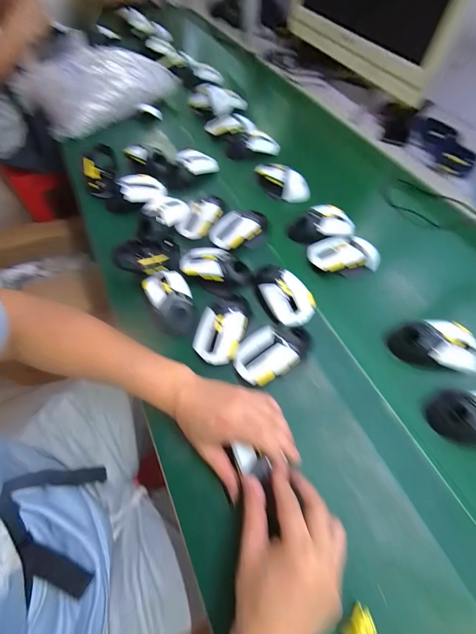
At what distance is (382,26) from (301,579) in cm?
164.6

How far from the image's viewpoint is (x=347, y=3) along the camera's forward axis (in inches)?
34.13

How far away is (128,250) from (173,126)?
0.456 metres

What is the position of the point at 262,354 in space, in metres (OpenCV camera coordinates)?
(0.034, 0.052, 0.359)

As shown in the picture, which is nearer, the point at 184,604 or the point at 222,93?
the point at 184,604

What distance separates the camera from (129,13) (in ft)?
3.472

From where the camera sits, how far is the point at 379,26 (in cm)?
100.9

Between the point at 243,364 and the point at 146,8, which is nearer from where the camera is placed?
the point at 243,364

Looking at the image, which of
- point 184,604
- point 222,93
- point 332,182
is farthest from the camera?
point 332,182

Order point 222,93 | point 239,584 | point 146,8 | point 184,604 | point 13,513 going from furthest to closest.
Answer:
point 146,8 → point 222,93 → point 184,604 → point 13,513 → point 239,584

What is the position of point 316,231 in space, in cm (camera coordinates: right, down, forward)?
(14.7, -15.8, 48.4)

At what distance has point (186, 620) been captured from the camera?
0.327 meters

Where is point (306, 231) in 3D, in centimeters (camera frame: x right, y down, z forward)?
(12.8, -16.1, 49.0)

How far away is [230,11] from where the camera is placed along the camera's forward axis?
44.51 inches

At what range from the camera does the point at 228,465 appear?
29.2cm

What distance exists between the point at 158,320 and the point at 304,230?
31.3 centimetres

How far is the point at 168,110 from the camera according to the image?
2.400 ft

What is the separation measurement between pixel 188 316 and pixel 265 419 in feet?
0.618

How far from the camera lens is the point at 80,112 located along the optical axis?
66.3cm

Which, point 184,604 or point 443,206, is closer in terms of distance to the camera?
point 184,604

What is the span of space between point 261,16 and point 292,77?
0.657m

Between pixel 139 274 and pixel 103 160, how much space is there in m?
0.311

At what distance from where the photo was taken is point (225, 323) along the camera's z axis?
0.373 metres
